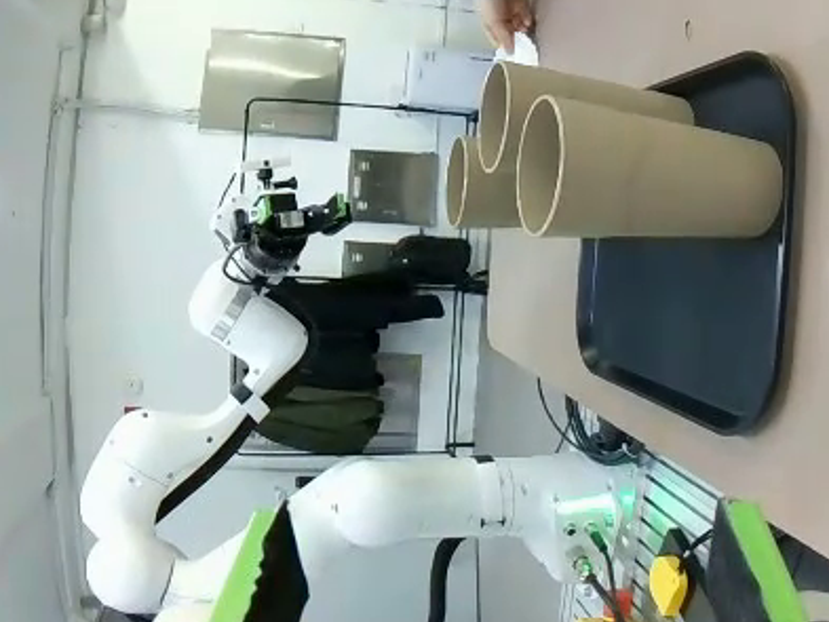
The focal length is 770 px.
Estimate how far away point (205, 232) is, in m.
4.028
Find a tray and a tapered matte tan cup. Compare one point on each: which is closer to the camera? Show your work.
Tray: at (680, 317), depth ≈ 59.7 cm
Tapered matte tan cup: at (604, 173), depth ≈ 42.1 cm
Comparison: 42.1 < 59.7
Closer: tapered matte tan cup
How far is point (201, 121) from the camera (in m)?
3.920
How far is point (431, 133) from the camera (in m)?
4.280
